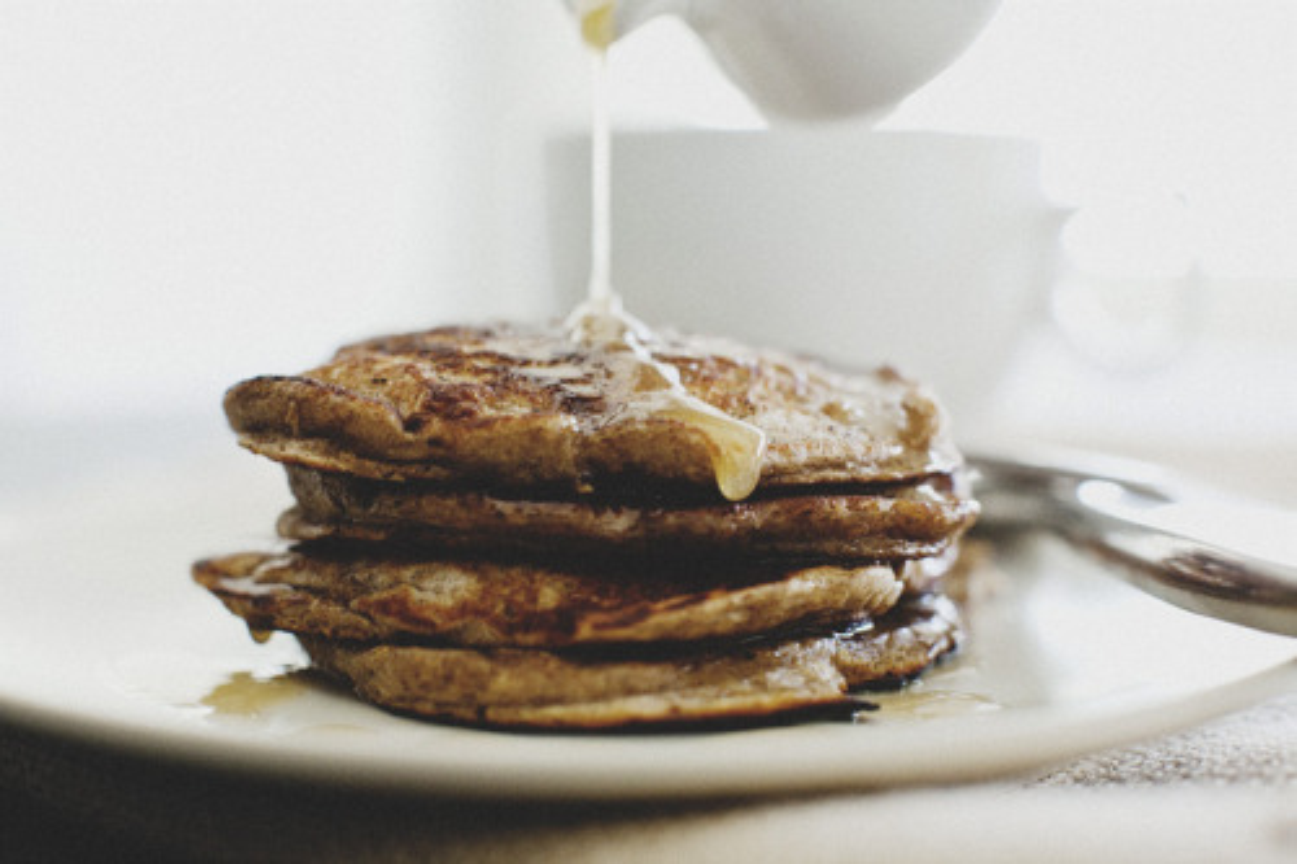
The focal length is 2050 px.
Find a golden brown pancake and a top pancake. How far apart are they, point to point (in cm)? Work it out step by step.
Golden brown pancake: at (600, 530), depth ≈ 29.6 cm
Top pancake: at (579, 413), depth ≈ 30.3 cm
Offset in the image plane ≈ 1.7 cm
Depth offset = 30.3 − 29.6 = 0.7 cm
Total distance = √(offset in the image plane² + depth offset²) = √(1.7² + 0.7²) = 1.8 cm
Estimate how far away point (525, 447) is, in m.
0.294
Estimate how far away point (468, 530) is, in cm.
30.1
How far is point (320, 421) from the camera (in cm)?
30.5
